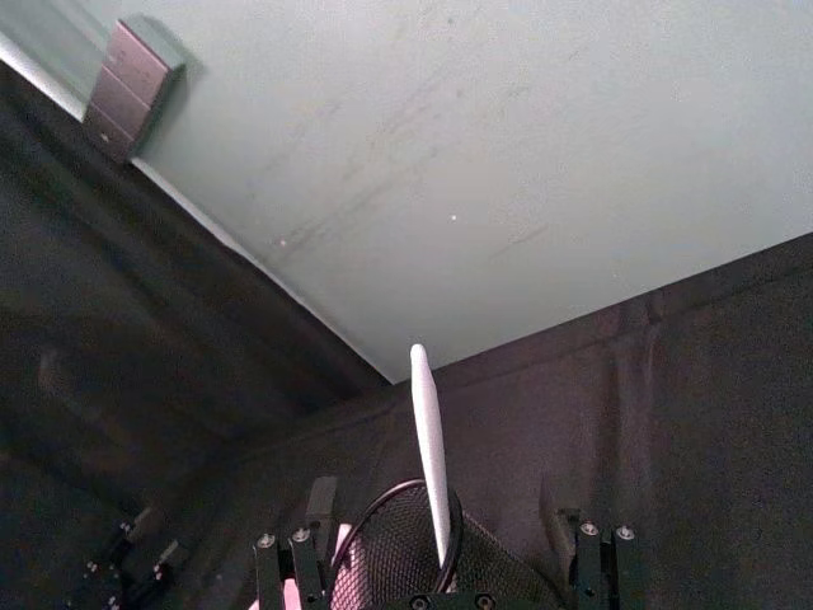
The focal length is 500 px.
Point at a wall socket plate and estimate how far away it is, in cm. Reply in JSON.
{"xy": [134, 83], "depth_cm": 76.6}
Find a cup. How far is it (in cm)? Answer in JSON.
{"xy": [407, 553], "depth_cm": 28.0}
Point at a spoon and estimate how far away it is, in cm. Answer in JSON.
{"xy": [432, 472], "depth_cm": 21.0}
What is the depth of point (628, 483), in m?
0.30
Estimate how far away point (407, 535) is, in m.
0.28
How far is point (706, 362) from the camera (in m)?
0.32
